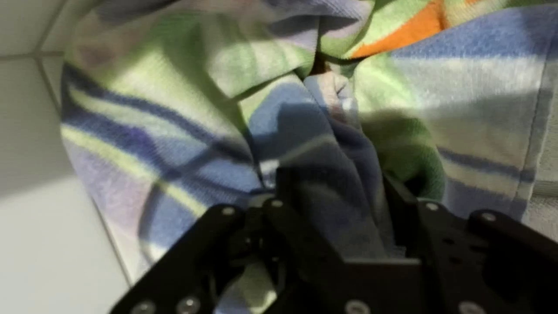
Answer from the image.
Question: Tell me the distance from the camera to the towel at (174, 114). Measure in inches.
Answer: About 5.7 in.

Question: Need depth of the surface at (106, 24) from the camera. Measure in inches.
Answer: 6.0 in.

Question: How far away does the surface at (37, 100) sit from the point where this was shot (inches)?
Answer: 7.6 in from the camera.

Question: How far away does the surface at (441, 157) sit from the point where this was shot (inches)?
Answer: It's roughly 7.2 in from the lens.

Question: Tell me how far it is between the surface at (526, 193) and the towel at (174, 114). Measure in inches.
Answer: Best guess: 7.1 in.

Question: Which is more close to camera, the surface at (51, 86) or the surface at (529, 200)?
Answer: The surface at (529, 200) is nearer.

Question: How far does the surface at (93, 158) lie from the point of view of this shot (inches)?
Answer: Looks like 6.0 in.

